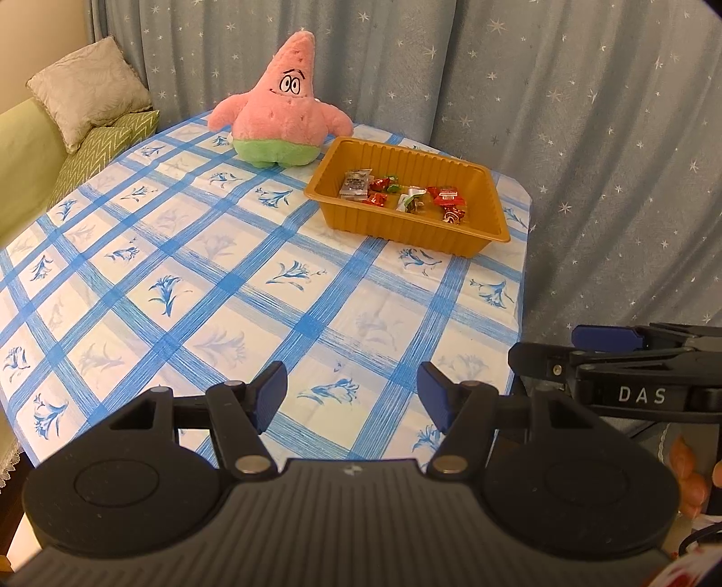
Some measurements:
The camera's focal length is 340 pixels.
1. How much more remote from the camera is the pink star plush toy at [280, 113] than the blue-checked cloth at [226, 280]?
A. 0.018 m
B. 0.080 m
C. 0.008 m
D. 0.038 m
B. 0.080 m
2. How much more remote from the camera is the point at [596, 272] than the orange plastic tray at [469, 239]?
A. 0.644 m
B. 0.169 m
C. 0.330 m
C. 0.330 m
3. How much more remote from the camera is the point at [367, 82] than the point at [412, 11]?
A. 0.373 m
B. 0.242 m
B. 0.242 m
